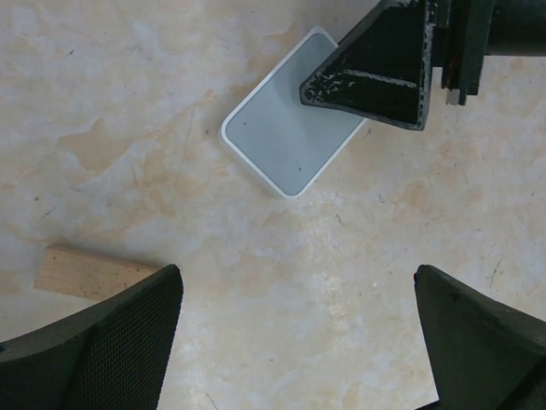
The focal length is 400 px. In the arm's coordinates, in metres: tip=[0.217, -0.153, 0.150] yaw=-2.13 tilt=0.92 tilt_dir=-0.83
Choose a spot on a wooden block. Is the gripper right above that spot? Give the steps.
Wooden block: at (79, 274)
Where the gripper would land: (232, 252)
Gap right in the image ~ -0.093 m
Gap up in the image ~ -0.010 m
Image right, in the arm's axes = (cos(yaw), sin(yaw)) = (cos(-2.13), sin(-2.13)) = (-0.531, -0.848)
Image up, in the arm's axes = (-sin(yaw), cos(yaw)) = (0.848, -0.531)
Move = gap right * image right + gap up * image up = -0.093 * (-0.531, -0.848) + (-0.010) * (0.848, -0.531) = (0.041, 0.084) m
Target = tip + move = (0.217, -0.153) + (0.041, 0.084) = (0.258, -0.069) m
Distance to move = sqrt(0.041**2 + 0.084**2) = 0.093 m
Lined up (within 0.02 m)? 0.093 >= 0.02, so no
